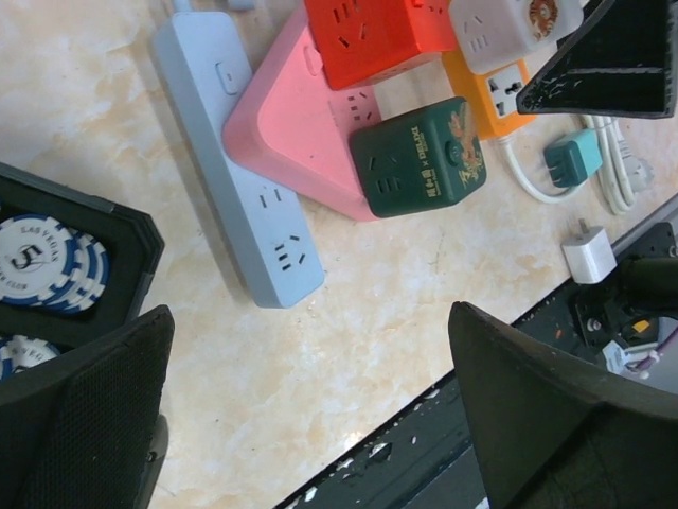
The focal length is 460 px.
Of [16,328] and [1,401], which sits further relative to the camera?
[16,328]

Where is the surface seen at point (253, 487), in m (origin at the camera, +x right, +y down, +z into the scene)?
(-0.057, 0.156, 0.303)

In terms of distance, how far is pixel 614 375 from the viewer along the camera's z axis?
93mm

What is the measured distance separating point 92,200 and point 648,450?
21.0 centimetres

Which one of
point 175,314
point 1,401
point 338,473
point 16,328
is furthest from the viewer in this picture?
point 338,473

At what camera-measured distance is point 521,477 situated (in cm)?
10.2

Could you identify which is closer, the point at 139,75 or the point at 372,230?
the point at 139,75

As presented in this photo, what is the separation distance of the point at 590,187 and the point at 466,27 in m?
0.264

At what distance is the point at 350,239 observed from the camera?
33.7 centimetres

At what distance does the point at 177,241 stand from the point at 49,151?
83mm

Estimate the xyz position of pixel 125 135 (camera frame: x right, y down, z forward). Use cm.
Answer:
(-12.3, -6.9, 25.6)

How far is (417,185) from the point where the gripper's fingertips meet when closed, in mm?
137

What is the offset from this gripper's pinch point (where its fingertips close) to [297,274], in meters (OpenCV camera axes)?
(-0.018, -0.007, 0.131)

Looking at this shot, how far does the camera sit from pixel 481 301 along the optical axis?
410mm

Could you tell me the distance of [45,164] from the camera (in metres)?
0.235

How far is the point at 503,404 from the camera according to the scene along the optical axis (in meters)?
0.110

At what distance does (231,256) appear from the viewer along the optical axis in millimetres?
291

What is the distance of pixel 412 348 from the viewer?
37.1 centimetres

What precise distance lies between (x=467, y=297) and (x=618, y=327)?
21.0 cm

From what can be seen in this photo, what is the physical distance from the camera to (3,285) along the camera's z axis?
184 millimetres

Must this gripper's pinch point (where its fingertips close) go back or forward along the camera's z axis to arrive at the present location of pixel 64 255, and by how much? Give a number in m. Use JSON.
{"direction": "forward", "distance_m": 0.040}

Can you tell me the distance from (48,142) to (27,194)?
0.062 m

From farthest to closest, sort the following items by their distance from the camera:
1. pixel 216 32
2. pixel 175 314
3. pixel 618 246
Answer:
pixel 618 246 > pixel 175 314 > pixel 216 32

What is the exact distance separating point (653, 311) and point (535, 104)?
0.326 metres

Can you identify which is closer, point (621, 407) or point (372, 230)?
point (621, 407)

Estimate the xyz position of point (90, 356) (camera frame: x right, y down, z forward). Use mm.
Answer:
(-53, 22, 94)

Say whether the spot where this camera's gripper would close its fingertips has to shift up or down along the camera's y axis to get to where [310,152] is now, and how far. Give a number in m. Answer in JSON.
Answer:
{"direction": "up", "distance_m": 0.076}
